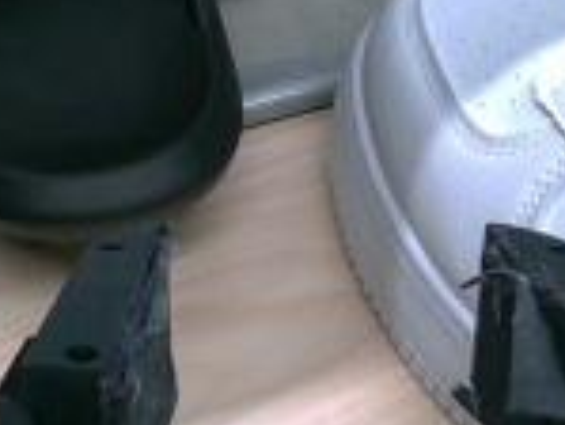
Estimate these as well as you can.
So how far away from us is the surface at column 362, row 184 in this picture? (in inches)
8.6 inches.
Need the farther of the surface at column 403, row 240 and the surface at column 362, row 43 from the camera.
The surface at column 362, row 43.
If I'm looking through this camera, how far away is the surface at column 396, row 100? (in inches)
8.4 inches.
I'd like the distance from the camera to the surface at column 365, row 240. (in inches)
8.6 inches.
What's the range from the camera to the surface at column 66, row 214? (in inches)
7.6 inches.
